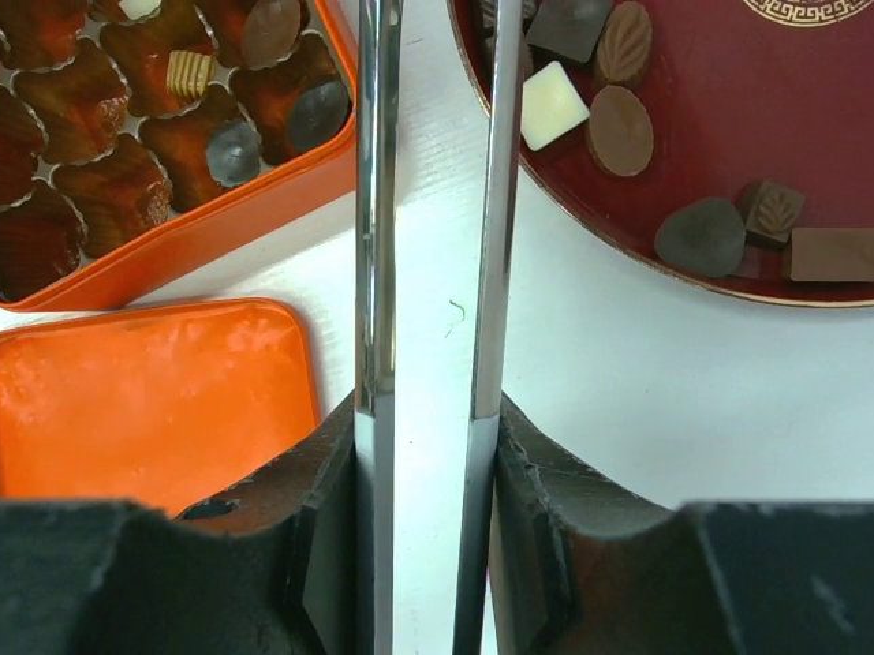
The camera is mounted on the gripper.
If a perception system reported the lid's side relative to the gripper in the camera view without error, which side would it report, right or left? left
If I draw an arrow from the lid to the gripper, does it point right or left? right
